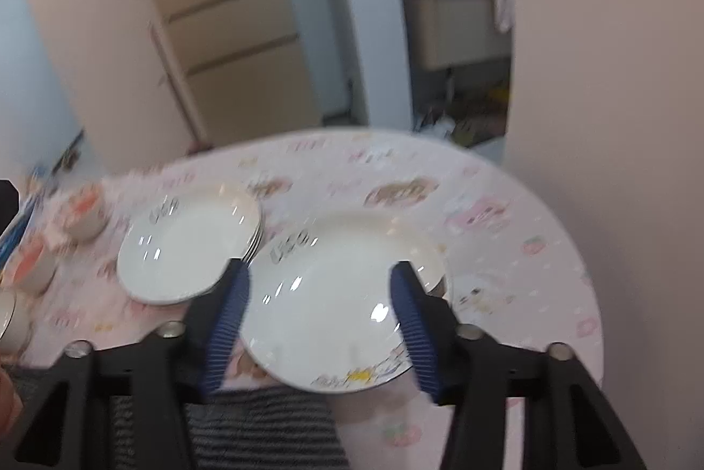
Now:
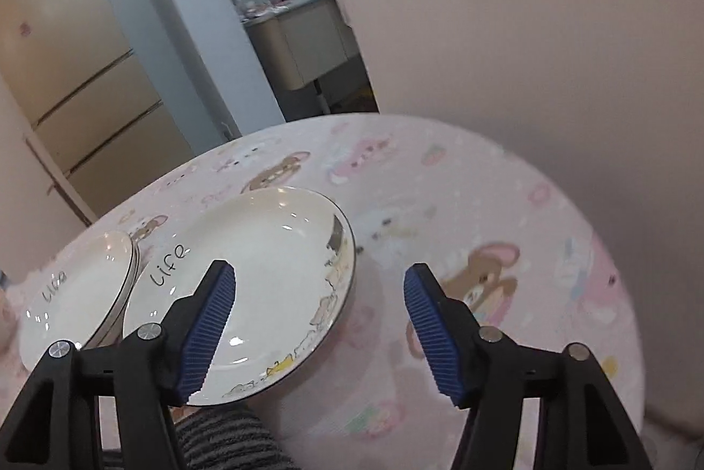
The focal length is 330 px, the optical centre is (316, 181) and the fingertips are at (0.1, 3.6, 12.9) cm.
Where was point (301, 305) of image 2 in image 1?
[386, 333]
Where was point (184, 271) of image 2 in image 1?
[300, 255]
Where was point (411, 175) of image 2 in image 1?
[510, 256]
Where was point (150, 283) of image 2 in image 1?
[269, 257]
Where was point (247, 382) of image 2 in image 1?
[331, 377]
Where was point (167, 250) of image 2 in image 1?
[291, 230]
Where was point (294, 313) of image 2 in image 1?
[380, 336]
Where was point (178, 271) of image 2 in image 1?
[294, 256]
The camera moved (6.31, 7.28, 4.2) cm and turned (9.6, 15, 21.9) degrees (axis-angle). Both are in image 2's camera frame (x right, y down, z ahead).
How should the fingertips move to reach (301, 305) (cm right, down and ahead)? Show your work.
Match in image 1: (386, 333)
Lens distortion: too large to triangulate
Estimated depth ≈ 22.3 cm
Right of the camera ≈ -1.1 cm
Down from the camera ≈ 8.8 cm
From the fingertips = (right, down, depth) − fingertips = (-1.1, 8.8, 22.3) − (0.1, 3.6, 12.9) = (-1.2, 5.2, 9.4) cm
Between the fingers? no
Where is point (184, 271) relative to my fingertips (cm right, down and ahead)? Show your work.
Match in image 1: (300, 255)
Lens distortion: too large to triangulate
Estimated depth ≈ 28.6 cm
Right of the camera ≈ -12.5 cm
Down from the camera ≈ 8.4 cm
From the fingertips = (right, down, depth) − fingertips = (-12.5, 8.4, 28.6) − (0.1, 3.6, 12.9) = (-12.6, 4.8, 15.7) cm
Between the fingers? no
